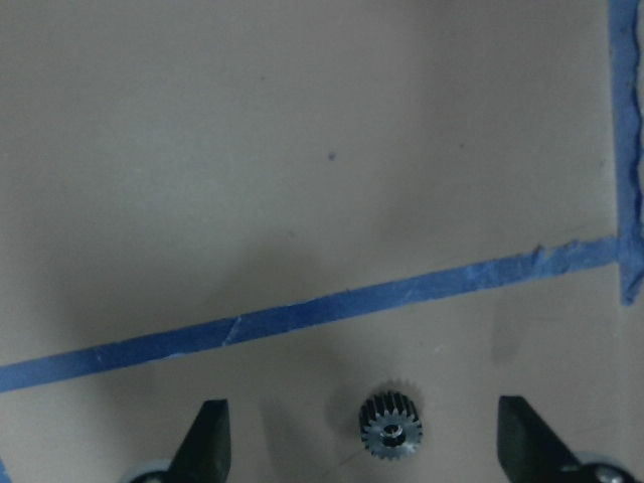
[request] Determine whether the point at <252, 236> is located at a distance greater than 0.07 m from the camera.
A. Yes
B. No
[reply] A
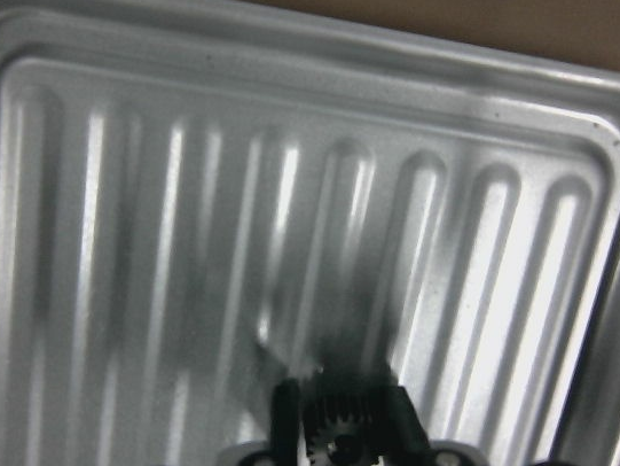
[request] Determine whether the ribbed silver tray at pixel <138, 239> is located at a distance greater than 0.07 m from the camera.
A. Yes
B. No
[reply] A
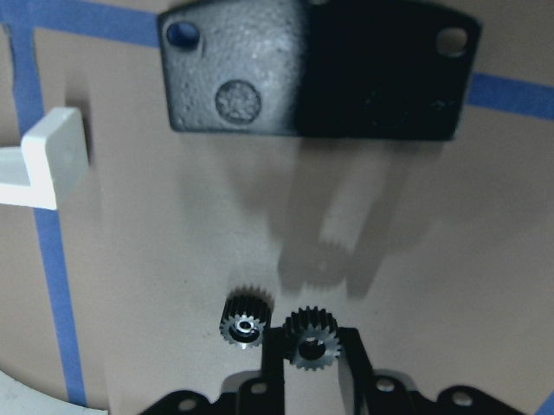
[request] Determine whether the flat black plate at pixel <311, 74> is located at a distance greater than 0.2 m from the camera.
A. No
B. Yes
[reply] A
